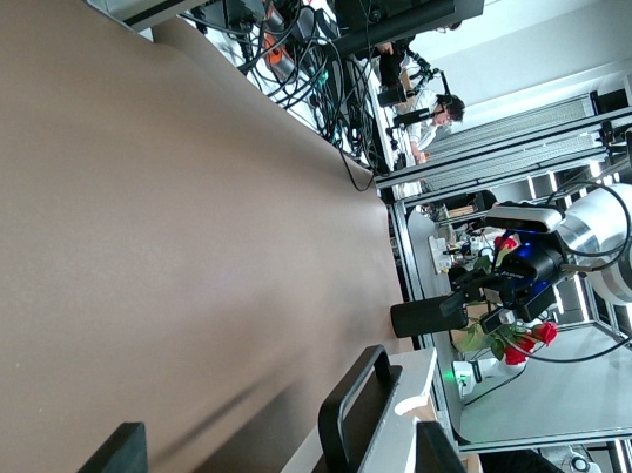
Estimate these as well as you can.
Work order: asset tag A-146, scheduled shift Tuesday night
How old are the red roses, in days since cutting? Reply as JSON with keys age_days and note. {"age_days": null, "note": "can't tell from the photo"}
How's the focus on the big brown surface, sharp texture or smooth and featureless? Smooth and mostly featureless
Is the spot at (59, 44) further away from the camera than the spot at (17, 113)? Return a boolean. true
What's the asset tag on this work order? A-146
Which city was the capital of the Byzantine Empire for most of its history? Constantinople was its capital for most of its history.
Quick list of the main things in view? Robot arm, red roses, cables, metal framing, black handle, person
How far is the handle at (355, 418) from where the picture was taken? 32.1 cm, roughly.
